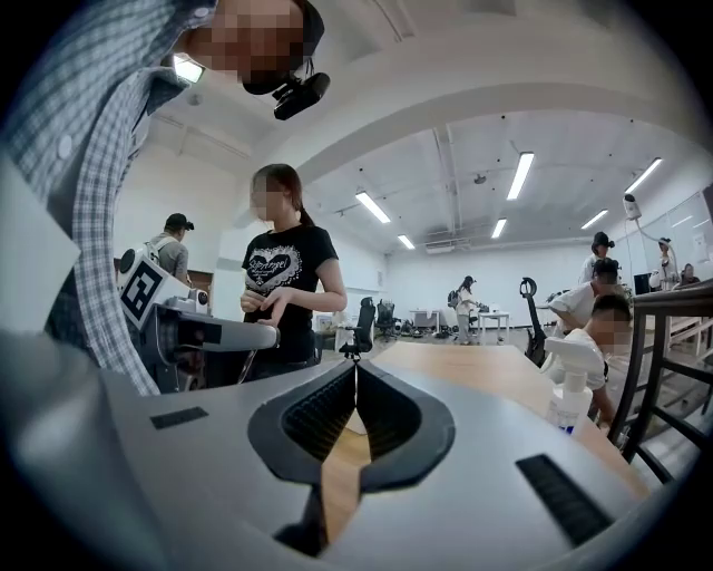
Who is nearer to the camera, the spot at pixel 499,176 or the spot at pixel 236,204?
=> spot at pixel 236,204
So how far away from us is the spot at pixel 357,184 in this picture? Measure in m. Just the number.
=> 3.07
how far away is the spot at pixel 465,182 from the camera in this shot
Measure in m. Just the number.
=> 2.93
